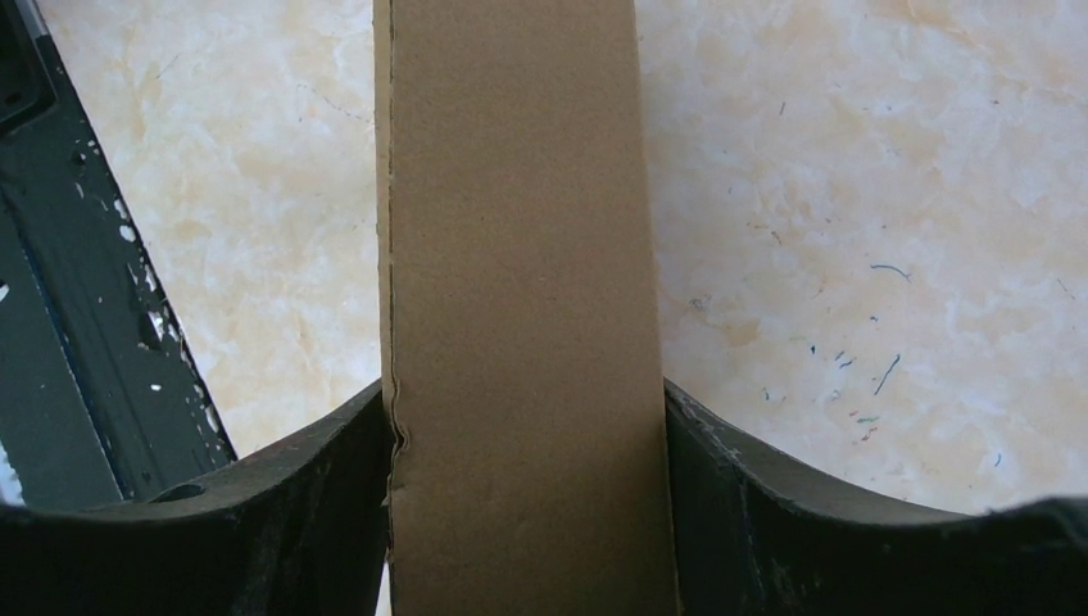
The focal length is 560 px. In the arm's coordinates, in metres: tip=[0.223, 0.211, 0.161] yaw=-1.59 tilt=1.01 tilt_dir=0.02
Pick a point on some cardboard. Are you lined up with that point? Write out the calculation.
Cardboard: at (522, 347)
Where the gripper would land, going straight down: (529, 388)
Offset right in the image: about 0.002 m
Offset up in the image: about 0.008 m
Image right, in the arm's axes = (cos(yaw), sin(yaw)) = (cos(-1.59), sin(-1.59)) = (-0.019, -1.000)
Image up, in the arm's axes = (-sin(yaw), cos(yaw)) = (1.000, -0.019)
Move = offset right * image right + offset up * image up = 0.002 * (-0.019, -1.000) + 0.008 * (1.000, -0.019) = (0.008, -0.002) m
Goal = tip + move = (0.223, 0.211) + (0.008, -0.002) = (0.231, 0.209) m
Length of the move = sqrt(0.008^2 + (-0.002)^2) = 0.008 m
Lined up (within 0.02 m)? 0.008 < 0.02, so yes
